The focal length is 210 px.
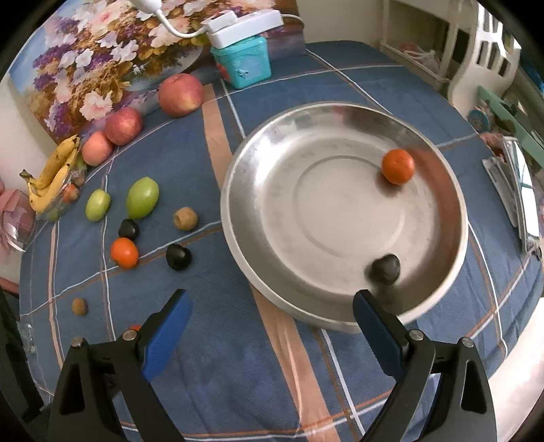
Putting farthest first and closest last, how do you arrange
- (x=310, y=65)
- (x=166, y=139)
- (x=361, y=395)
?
(x=310, y=65) → (x=166, y=139) → (x=361, y=395)

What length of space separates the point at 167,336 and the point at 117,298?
190mm

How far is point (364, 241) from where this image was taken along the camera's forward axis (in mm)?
177

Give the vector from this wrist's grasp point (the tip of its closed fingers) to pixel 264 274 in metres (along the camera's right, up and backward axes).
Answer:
(-0.006, 0.006, -0.027)

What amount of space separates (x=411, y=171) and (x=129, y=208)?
307 mm

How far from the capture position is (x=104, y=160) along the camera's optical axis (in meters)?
0.30

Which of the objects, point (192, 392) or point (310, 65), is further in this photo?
point (310, 65)

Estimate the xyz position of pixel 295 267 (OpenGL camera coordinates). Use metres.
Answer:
(0.022, -0.029, -0.178)

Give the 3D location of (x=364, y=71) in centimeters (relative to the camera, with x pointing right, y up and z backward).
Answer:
(17.4, 30.0, -27.0)

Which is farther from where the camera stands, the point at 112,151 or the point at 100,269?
the point at 112,151

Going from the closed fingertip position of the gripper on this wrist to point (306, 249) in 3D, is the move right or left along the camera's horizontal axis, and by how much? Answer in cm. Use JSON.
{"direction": "right", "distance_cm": 3.1}

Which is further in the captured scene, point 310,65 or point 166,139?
point 310,65

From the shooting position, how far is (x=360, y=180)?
198 mm

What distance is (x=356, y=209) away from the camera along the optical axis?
0.19 metres

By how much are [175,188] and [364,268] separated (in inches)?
8.80

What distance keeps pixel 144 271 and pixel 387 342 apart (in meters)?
0.23

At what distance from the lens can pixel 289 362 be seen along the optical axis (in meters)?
0.15

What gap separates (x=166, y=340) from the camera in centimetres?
7.5

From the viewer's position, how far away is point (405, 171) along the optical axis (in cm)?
16.5

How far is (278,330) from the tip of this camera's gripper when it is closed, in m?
0.06

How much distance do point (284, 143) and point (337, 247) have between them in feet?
0.41

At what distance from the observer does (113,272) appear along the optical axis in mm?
211

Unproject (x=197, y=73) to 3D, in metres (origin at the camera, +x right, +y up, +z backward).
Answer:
(-0.141, 0.307, -0.296)

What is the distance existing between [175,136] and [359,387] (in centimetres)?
37.5

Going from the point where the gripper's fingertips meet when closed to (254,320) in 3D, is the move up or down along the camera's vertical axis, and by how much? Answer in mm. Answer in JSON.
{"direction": "down", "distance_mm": 38}

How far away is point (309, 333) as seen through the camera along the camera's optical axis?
6.24 inches

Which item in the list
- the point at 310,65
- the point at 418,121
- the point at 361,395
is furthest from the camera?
the point at 310,65
